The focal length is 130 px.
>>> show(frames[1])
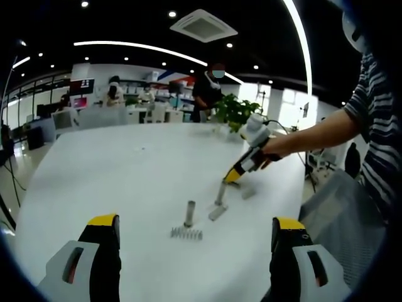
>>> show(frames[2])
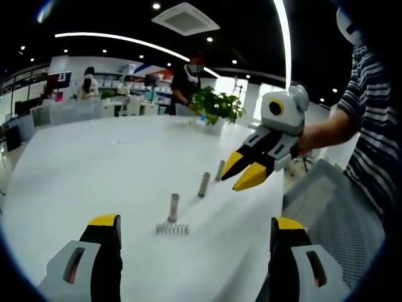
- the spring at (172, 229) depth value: 192 mm
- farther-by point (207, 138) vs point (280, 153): 602 mm
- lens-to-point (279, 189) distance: 373 mm
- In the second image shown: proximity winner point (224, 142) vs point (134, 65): point (224, 142)
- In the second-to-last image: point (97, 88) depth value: 3257 mm
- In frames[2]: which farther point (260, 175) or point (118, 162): point (118, 162)
